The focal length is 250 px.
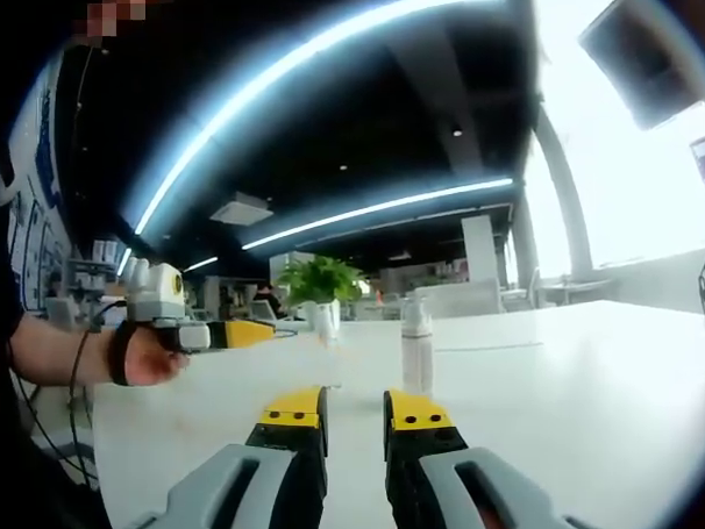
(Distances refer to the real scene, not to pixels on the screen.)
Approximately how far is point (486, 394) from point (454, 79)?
8.344 ft

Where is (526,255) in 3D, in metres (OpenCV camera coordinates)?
(2.866, -0.179, 3.360)

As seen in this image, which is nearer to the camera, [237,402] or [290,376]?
[237,402]

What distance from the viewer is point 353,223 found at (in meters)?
4.608

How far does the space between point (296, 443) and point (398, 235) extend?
5177 mm

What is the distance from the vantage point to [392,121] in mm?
2324

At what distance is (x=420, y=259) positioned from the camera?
5140 mm

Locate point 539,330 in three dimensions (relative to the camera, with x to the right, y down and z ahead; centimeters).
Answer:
(45.4, 15.9, 46.1)

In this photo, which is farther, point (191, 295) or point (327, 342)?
point (191, 295)

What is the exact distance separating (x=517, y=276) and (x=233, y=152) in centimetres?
512.1

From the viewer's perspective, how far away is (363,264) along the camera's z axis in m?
5.359

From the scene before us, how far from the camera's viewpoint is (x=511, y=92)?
5.580 ft

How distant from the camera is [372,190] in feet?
11.864

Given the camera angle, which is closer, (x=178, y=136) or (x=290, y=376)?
(x=290, y=376)

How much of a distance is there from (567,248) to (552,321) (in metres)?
2.055

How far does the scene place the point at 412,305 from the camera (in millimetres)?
257

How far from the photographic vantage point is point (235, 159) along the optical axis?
2.706 m

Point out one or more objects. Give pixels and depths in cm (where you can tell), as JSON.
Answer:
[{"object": "potted plant", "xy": [318, 279], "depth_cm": 94.1}, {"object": "table", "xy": [585, 381]}]
